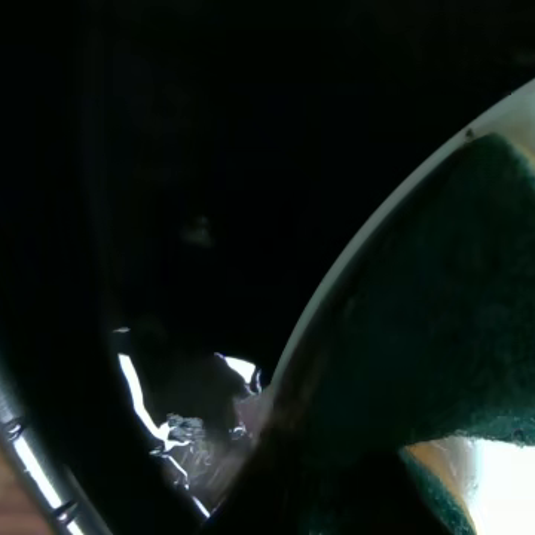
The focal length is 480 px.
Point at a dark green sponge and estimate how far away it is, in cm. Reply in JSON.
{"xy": [471, 347], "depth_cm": 9.1}
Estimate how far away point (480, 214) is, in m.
0.088
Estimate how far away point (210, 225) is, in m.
0.092
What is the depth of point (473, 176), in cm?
8.8
